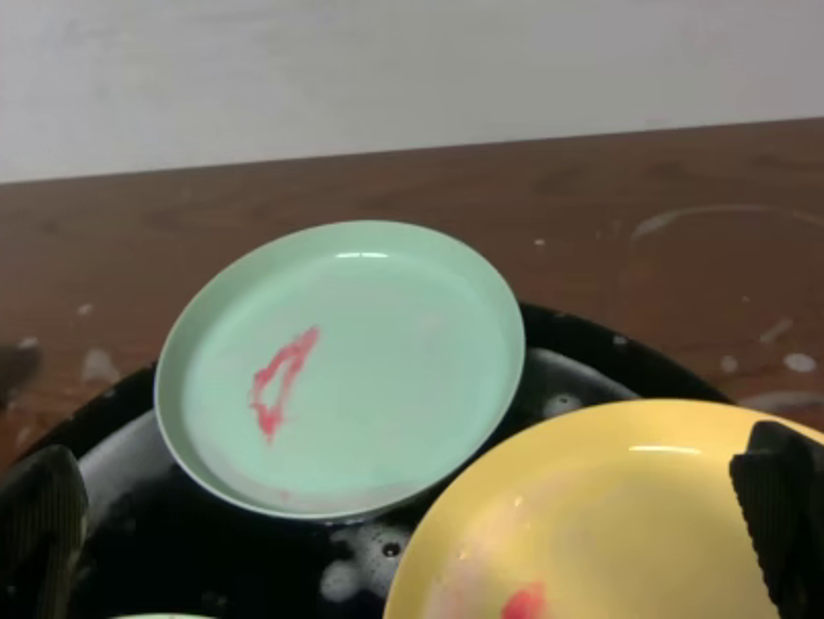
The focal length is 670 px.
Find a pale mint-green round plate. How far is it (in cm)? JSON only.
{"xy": [342, 362], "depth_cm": 35.1}
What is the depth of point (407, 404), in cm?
32.6
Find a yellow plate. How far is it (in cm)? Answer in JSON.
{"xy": [588, 525], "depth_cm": 26.0}
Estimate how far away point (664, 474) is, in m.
0.269
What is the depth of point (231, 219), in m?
0.556
